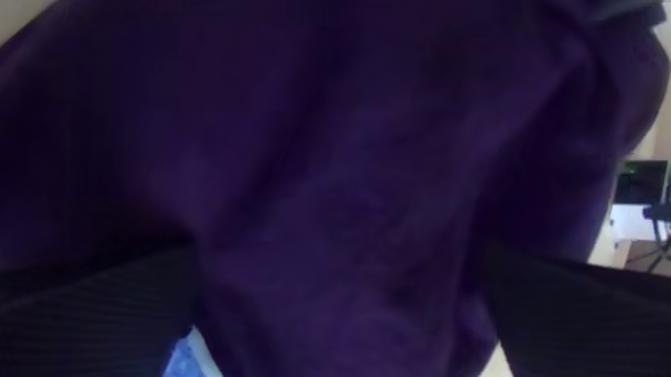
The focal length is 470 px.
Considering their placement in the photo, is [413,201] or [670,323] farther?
[413,201]

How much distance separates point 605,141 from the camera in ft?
0.500

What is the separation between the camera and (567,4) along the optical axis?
14.6 centimetres

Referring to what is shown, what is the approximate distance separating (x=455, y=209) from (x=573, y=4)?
8.9 centimetres

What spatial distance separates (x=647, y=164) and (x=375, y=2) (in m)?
0.424

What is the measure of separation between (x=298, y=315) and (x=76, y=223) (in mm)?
62

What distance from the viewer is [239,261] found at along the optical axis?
11.8 cm

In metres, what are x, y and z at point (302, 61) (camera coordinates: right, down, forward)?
(-0.009, -0.033, 0.120)

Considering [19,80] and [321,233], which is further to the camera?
[321,233]

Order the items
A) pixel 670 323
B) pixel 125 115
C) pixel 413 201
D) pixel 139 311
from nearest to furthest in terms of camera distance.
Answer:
1. pixel 670 323
2. pixel 139 311
3. pixel 125 115
4. pixel 413 201

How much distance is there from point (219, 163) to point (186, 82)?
0.85 inches

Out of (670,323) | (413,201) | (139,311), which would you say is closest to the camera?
(670,323)

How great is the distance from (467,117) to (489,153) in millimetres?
15

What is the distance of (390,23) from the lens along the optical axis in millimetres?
127

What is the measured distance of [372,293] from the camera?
0.432 feet

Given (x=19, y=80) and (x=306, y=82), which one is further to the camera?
(x=306, y=82)

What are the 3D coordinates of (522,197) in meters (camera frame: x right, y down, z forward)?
(0.066, 0.004, 0.156)

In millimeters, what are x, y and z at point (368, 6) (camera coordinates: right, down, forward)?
(9, -51, 125)

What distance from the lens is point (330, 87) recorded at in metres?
0.123

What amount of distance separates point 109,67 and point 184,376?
0.080 metres

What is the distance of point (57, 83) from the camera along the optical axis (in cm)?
9.5

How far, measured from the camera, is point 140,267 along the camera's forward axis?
3.19 inches

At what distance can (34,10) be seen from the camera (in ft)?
0.373
